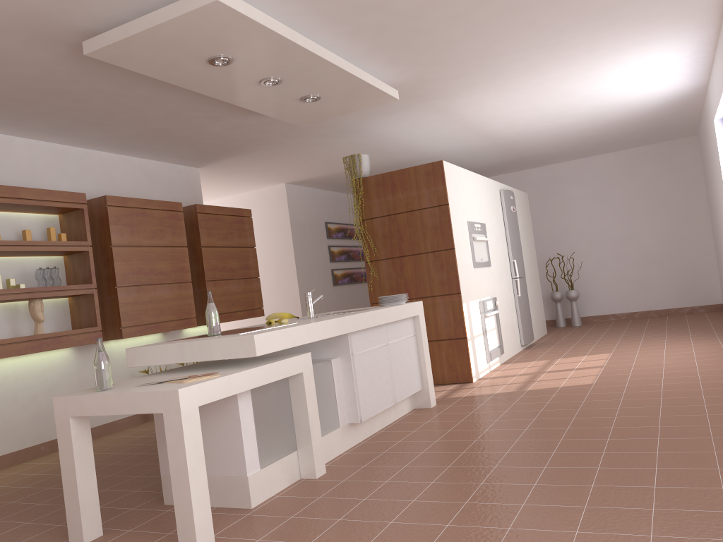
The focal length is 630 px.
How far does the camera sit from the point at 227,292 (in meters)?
6.43

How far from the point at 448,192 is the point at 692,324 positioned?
4025mm

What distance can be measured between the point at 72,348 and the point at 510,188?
17.6 feet

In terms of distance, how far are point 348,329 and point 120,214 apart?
8.80 ft

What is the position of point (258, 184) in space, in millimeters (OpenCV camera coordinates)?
(-1349, -1135, 8219)

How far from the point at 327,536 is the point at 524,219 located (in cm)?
671

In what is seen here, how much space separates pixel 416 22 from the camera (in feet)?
12.4

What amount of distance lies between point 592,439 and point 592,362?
8.72 ft

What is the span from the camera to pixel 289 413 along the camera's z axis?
3.27 meters

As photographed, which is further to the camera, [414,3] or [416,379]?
[416,379]

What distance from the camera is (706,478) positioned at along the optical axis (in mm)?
2534

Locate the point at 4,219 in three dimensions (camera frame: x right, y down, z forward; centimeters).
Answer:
(-267, -38, 469)

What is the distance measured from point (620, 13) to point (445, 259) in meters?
2.38

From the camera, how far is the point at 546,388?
4.84m

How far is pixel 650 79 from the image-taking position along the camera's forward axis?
18.7 feet

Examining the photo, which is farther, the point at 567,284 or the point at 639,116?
the point at 567,284

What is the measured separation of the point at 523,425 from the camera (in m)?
3.77

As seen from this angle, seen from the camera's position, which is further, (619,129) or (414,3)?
(619,129)

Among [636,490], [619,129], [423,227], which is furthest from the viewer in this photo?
[619,129]

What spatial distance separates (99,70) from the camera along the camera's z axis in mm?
3879

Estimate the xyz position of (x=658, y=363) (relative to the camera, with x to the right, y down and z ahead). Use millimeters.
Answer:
(2513, 780, 5301)

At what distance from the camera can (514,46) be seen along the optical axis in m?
4.40

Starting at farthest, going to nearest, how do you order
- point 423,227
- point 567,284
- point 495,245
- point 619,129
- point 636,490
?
point 567,284, point 619,129, point 495,245, point 423,227, point 636,490
